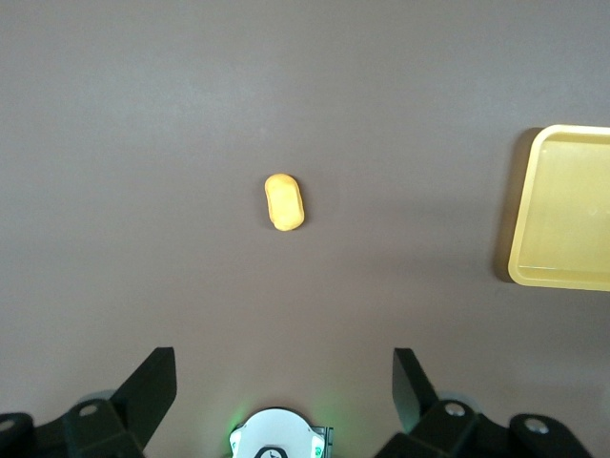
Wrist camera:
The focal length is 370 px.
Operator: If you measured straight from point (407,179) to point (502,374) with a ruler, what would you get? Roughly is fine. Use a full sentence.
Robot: Between point (407,179) and point (502,374), the distance is 406 millimetres.
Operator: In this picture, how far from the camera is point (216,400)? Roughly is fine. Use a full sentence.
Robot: The camera sees point (216,400) at a depth of 710 millimetres.
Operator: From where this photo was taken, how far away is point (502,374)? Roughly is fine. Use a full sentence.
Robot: From the viewpoint of this photo, point (502,374) is 676 millimetres away.
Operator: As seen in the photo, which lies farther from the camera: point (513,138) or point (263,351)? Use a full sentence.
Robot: For point (513,138) versus point (263,351), the deeper object is point (263,351).
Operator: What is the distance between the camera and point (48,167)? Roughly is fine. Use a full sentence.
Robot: The image puts point (48,167) at a depth of 616 millimetres.
